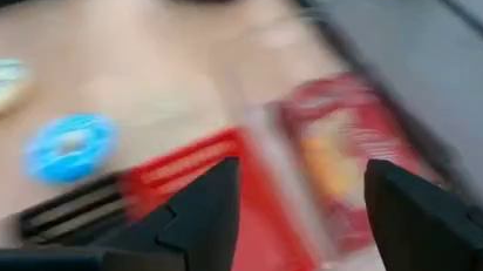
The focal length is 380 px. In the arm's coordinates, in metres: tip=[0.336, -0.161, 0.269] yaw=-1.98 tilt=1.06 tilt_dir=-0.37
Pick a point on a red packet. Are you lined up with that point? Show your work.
Red packet: at (342, 154)
Going straight down, the gripper lands: below the image
Gap right in the image ≈ 0.051 m
Gap up in the image ≈ 0.141 m
Image right, in the arm's axes = (cos(yaw), sin(yaw)) = (cos(-1.98), sin(-1.98)) = (-0.398, -0.917)
Image up, in the arm's axes = (-sin(yaw), cos(yaw)) = (0.917, -0.398)
Move = gap right × image right + gap up × image up = 0.051 × (-0.398, -0.917) + 0.141 × (0.917, -0.398) = (0.109, -0.103) m
Goal = tip + move = (0.336, -0.161) + (0.109, -0.103) = (0.445, -0.264) m
Distance to move = √(0.109² + (-0.103)²) = 0.150 m
Lined up (within 0.02 m)? 0.150 ≥ 0.02, so no
